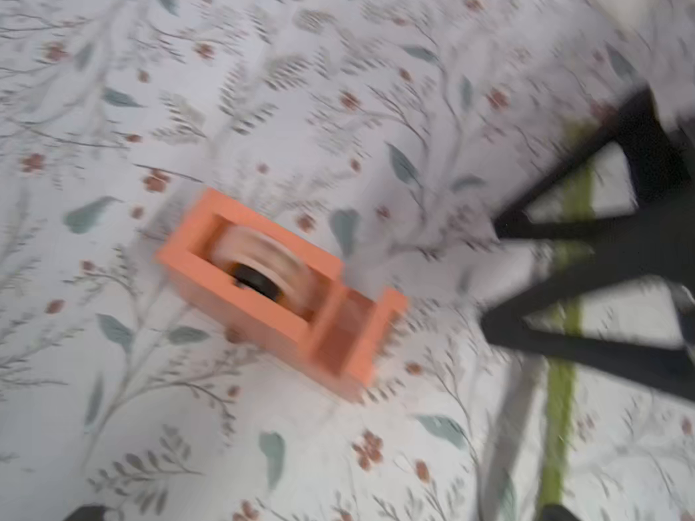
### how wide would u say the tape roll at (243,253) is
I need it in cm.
Around 2.2 cm

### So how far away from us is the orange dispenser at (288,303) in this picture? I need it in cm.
Around 20.0 cm

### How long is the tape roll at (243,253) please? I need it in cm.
Around 4.7 cm

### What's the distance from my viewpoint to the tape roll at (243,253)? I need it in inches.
Around 7.5 in

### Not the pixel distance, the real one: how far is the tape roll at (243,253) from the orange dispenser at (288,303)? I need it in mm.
Around 29 mm

